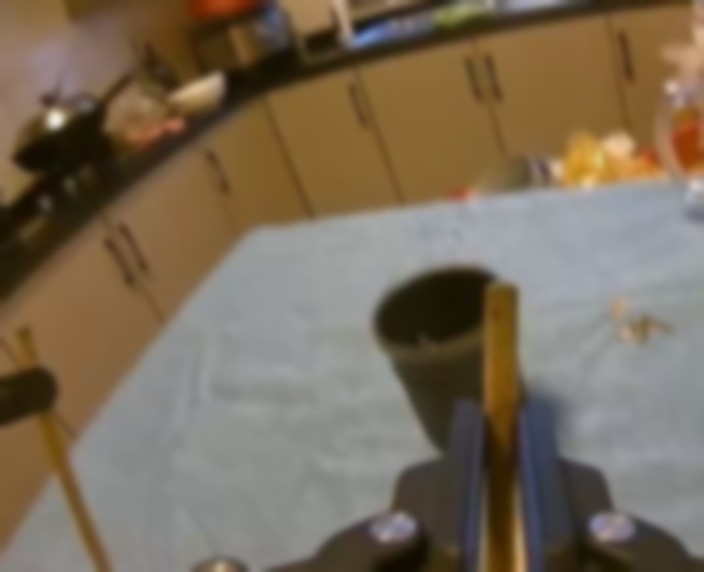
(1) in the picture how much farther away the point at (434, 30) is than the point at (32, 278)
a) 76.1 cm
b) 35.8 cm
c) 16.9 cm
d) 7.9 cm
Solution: b
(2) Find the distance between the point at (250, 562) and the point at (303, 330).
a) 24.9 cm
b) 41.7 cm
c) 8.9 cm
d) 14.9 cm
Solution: a
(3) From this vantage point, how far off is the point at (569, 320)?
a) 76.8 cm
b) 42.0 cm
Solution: b
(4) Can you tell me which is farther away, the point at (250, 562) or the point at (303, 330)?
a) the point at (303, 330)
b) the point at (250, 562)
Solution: a
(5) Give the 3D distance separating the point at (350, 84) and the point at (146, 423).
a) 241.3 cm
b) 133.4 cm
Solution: b
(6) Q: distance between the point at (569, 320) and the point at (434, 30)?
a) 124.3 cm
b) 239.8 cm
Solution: a
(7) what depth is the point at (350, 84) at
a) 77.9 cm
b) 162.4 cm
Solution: b
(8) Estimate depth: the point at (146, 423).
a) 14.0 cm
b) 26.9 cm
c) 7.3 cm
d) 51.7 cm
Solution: d
